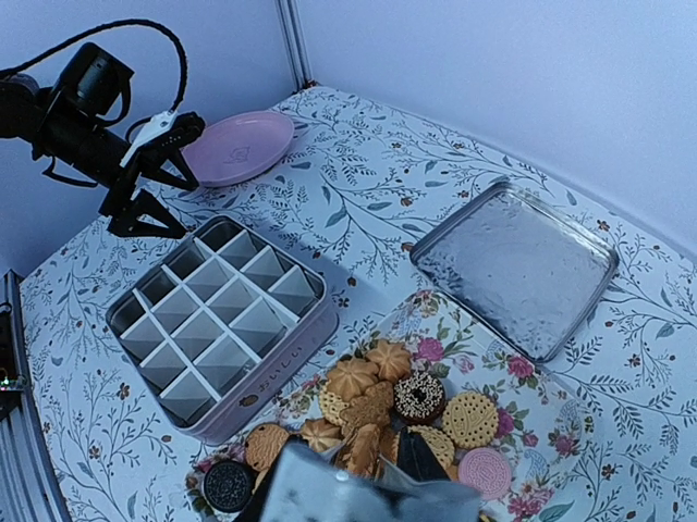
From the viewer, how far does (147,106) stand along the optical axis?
1.858ft

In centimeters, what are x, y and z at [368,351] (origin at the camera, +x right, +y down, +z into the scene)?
(1.7, 8.3, 32.3)

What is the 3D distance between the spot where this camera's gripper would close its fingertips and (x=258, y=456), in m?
0.218

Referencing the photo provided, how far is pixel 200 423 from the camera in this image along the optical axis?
251mm

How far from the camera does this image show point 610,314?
1.027 feet

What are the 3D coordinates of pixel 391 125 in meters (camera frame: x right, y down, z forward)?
(0.068, -0.216, 0.574)

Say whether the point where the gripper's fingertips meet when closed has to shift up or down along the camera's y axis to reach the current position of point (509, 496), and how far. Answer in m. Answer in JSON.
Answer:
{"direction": "down", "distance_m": 0.132}

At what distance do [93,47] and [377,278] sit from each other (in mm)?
390

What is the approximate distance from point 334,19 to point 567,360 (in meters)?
0.653

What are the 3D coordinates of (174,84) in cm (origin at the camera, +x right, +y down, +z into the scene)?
(-32.3, -32.2, 58.2)

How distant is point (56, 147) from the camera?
291mm

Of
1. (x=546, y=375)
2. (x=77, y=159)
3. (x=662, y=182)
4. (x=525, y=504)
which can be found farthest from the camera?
(x=662, y=182)

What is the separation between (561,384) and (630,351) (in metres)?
0.088

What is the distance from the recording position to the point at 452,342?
1.066 ft

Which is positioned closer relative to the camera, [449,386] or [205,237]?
[449,386]

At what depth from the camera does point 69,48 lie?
411 millimetres

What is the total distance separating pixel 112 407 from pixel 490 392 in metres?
0.377

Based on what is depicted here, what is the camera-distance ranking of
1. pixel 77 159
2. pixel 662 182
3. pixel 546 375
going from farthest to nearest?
pixel 662 182 → pixel 77 159 → pixel 546 375

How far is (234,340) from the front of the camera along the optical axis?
0.297 meters

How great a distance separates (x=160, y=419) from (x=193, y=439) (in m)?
0.045

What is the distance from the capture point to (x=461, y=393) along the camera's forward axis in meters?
0.292

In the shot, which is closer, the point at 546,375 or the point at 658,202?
the point at 546,375

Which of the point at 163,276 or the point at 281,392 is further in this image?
the point at 163,276

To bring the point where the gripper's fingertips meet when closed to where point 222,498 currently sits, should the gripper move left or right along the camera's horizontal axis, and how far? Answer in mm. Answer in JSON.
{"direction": "left", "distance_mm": 104}

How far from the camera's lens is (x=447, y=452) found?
0.244 meters

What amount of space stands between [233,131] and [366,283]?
16.03 inches

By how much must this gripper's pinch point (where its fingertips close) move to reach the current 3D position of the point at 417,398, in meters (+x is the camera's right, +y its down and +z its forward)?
(0.053, 0.060, 0.186)
